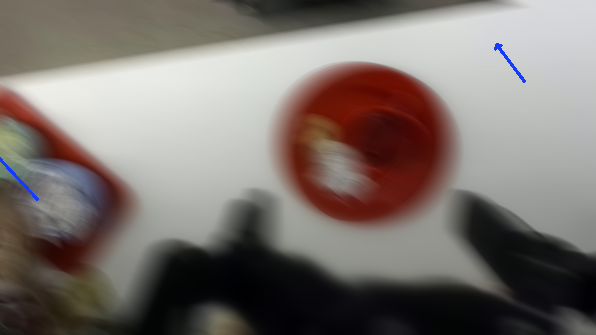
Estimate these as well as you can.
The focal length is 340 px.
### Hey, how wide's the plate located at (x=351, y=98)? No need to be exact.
approx. 27 cm

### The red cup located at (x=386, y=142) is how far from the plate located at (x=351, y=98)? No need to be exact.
approx. 9 cm

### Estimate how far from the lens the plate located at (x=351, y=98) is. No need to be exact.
approx. 54 cm

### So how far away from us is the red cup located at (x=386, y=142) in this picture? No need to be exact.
approx. 54 cm

